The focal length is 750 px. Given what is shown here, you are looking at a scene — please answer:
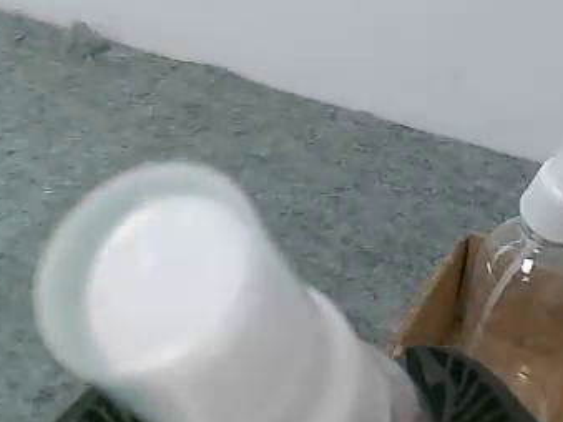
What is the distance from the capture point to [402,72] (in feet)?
1.474

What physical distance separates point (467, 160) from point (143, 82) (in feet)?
0.731

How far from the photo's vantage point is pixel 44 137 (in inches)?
18.33

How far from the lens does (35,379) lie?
0.332 metres

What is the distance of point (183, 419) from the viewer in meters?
0.077

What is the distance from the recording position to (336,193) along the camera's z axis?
1.380 feet

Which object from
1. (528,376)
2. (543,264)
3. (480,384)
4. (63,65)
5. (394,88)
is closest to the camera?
(480,384)

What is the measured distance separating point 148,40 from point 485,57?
0.243 meters

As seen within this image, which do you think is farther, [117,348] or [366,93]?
[366,93]

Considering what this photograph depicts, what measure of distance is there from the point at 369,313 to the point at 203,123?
0.595 ft

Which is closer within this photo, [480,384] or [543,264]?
[480,384]

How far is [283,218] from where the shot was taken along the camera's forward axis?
0.406 m

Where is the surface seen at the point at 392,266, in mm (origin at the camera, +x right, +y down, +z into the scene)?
(56, 28, 377)

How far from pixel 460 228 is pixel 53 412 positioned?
0.717 feet

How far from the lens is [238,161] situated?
0.443 m

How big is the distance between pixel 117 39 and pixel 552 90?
1.011ft

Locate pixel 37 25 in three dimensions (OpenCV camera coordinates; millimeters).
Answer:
(-180, -137, 569)

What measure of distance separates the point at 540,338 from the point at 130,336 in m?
0.231

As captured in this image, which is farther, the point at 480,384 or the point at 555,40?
the point at 555,40

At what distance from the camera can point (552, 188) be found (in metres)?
0.227

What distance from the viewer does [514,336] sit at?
27.6 cm

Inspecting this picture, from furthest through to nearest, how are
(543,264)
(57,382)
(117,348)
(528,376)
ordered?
1. (57,382)
2. (528,376)
3. (543,264)
4. (117,348)

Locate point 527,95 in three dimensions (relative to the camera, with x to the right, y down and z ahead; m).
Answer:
(0.140, -0.066, 0.418)
